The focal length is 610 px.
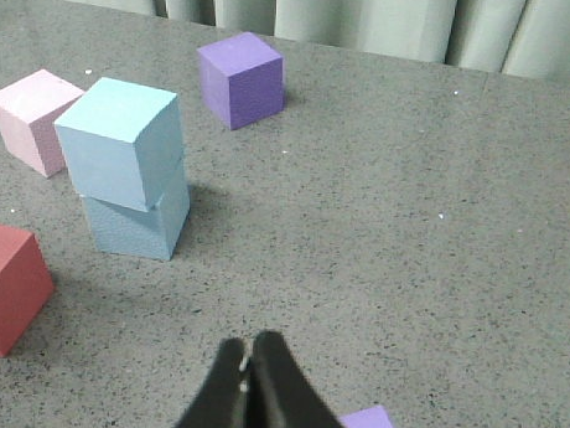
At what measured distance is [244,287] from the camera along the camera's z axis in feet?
1.46

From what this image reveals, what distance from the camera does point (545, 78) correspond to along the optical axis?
25.81 inches

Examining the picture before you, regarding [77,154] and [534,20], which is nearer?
[77,154]

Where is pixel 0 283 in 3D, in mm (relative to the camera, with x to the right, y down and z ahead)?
(-180, 44, 377)

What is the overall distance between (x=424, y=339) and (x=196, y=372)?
153 mm

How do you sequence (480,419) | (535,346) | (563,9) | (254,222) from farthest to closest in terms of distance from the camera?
(563,9) > (254,222) > (535,346) > (480,419)

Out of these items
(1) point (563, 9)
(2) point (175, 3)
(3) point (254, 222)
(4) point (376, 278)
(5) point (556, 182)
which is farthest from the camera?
(2) point (175, 3)

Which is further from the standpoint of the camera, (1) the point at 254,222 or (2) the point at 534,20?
(2) the point at 534,20

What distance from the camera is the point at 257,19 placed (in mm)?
744

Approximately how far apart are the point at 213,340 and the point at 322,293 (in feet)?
0.28

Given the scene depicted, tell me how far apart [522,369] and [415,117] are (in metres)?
0.28

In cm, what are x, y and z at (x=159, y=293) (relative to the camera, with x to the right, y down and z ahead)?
(-9.2, 5.8, 43.9)

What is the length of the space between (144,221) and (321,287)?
0.450 ft

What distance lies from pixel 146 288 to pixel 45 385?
0.10m

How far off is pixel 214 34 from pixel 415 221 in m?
0.36

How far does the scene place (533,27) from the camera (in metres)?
0.62

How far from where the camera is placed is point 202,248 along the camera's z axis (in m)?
0.47

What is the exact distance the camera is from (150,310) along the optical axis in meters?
0.43

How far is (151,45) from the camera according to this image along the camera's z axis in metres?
0.70

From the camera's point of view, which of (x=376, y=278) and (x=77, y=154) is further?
(x=376, y=278)

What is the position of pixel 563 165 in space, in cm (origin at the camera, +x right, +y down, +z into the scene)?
(23.9, -4.2, 54.8)

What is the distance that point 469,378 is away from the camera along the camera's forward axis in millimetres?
396

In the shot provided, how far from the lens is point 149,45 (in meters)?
0.70
